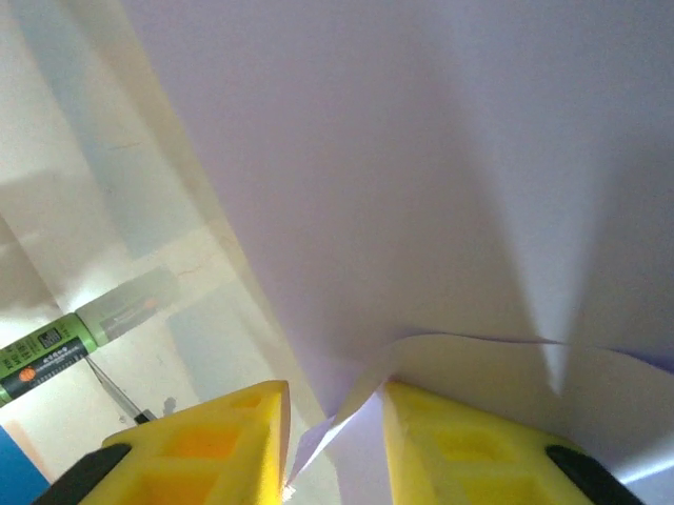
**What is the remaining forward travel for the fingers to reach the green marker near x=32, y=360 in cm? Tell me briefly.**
The green marker near x=32, y=360 is 23.6 centimetres ahead.

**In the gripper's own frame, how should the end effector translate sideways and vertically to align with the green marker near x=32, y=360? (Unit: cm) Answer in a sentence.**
It's 29.7 centimetres left and 20.0 centimetres down in the gripper's frame.

